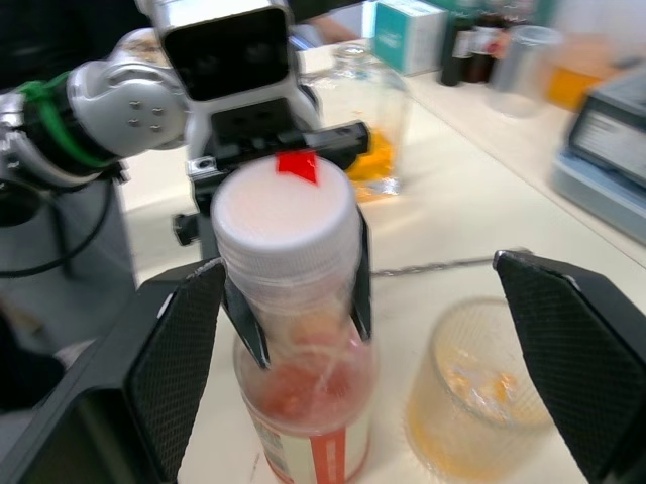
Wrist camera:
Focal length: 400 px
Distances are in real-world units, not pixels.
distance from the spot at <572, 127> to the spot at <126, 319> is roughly 0.444 meters
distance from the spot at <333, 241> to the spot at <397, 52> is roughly 0.570 meters
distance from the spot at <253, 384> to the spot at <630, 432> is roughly 0.116 meters
